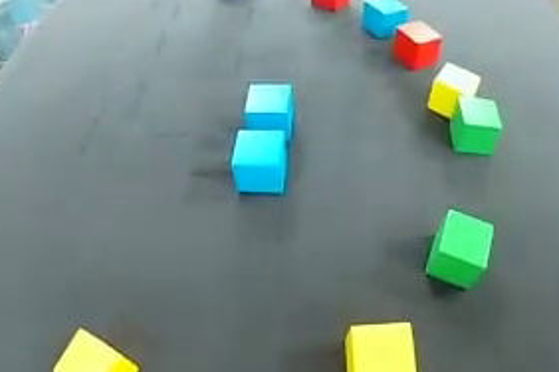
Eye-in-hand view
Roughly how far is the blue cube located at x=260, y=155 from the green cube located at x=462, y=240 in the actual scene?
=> About 0.130 m
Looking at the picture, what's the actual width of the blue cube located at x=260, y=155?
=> About 0.034 m
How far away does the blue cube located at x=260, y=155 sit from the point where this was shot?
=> About 0.251 m
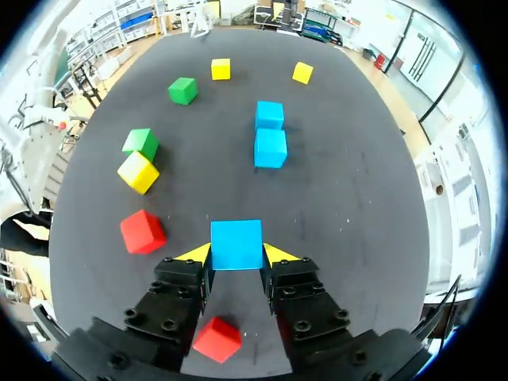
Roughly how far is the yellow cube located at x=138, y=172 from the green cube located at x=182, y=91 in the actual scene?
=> About 0.131 m
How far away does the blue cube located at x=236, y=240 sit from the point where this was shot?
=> About 0.099 m
